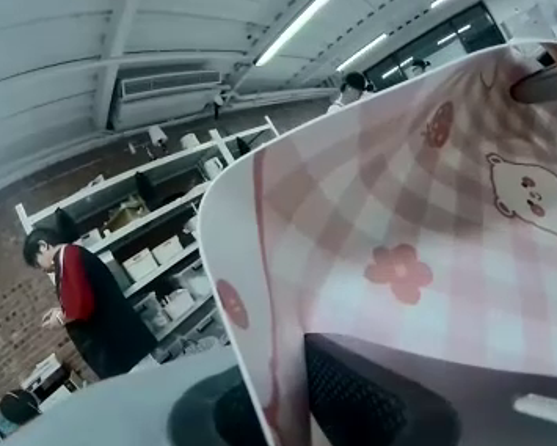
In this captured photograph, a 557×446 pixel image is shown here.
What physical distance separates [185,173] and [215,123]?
1004 mm

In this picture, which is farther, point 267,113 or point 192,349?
point 267,113

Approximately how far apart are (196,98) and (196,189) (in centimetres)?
134.9

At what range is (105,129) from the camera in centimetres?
227.3

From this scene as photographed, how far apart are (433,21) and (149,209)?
246.91 inches

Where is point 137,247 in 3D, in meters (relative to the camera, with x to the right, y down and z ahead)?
(-1.450, 0.252, 2.258)

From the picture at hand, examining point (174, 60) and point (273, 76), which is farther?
point (273, 76)

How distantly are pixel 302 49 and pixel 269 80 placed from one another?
864 millimetres

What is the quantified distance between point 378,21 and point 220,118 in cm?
340.3

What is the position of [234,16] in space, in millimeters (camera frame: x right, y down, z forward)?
(-499, -2151, 1988)

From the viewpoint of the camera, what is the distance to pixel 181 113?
2.85 m

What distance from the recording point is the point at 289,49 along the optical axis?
10.598 feet

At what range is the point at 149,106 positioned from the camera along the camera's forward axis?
227.2 centimetres

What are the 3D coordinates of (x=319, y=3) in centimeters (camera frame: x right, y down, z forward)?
(36.4, -218.1, 180.9)

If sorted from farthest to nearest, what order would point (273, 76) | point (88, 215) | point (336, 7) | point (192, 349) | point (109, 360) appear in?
1. point (273, 76)
2. point (336, 7)
3. point (88, 215)
4. point (192, 349)
5. point (109, 360)

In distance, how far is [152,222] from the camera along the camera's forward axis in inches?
84.82

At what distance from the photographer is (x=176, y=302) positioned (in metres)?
1.83

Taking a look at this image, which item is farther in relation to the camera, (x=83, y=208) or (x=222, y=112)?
(x=222, y=112)

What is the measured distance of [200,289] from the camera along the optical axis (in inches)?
76.64

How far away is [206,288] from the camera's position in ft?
6.51

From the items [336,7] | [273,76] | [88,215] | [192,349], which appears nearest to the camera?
[192,349]

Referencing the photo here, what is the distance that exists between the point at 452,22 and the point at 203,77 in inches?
213.78

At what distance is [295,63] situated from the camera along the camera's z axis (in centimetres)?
382.8
